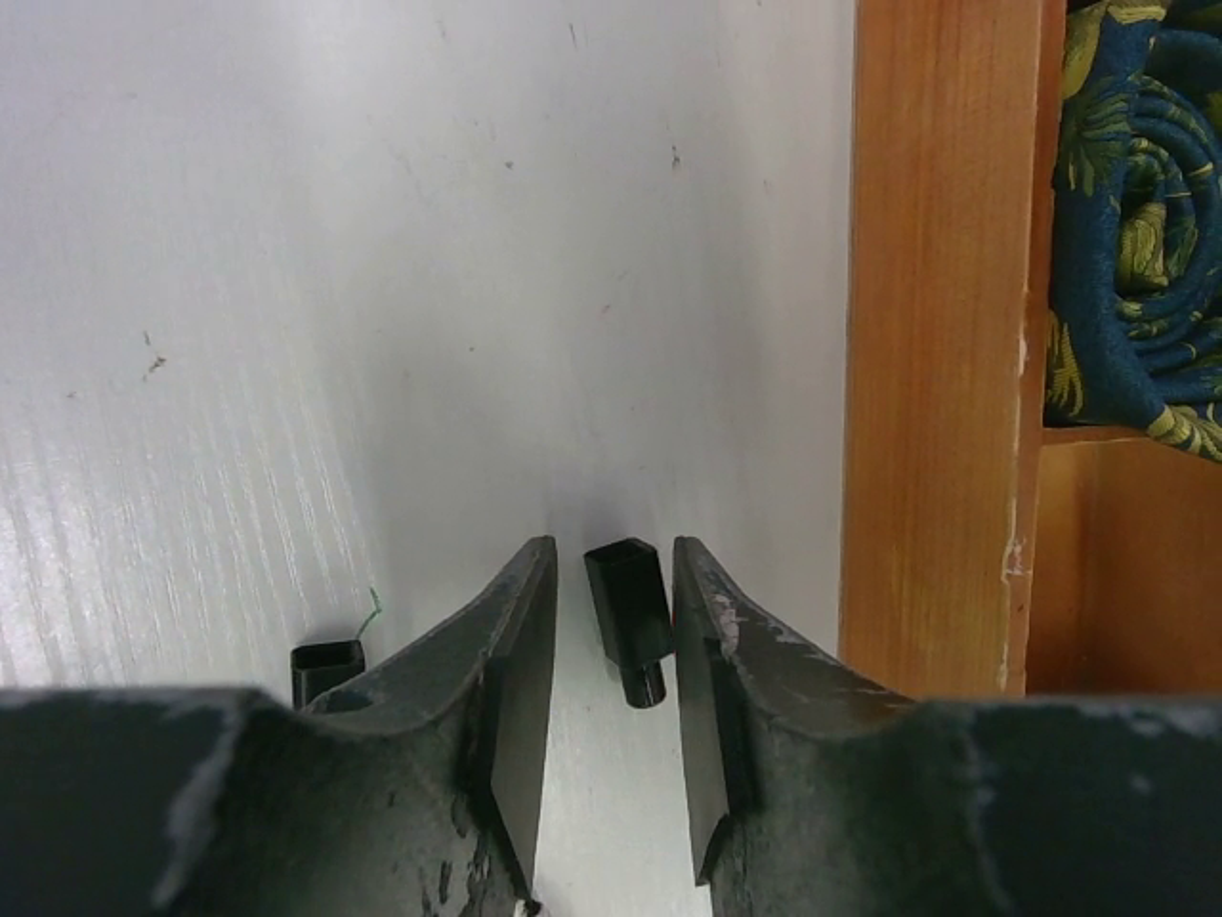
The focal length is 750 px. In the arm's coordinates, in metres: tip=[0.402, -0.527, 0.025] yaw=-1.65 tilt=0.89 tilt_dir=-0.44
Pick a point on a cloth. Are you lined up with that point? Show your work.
Cloth: pixel (1165, 199)
Going straight down, the gripper lands at: (611, 553)
Error right in the image ≈ 0.116 m
Error up in the image ≈ 0.073 m
Image right, in the arm's axes = (cos(yaw), sin(yaw)) = (cos(-1.65), sin(-1.65)) = (-0.079, -0.997)
Image up, in the arm's axes = (-sin(yaw), cos(yaw)) = (0.997, -0.079)
Move = error right * image right + error up * image up = 0.116 * (-0.079, -0.997) + 0.073 * (0.997, -0.079) = (0.064, -0.121) m
New position = tip + move = (0.402, -0.527) + (0.064, -0.121) = (0.466, -0.648) m
Length of the move = sqrt(0.064^2 + (-0.121)^2) = 0.137 m
Lined up (within 0.02 m)? 0.137 >= 0.02, so no
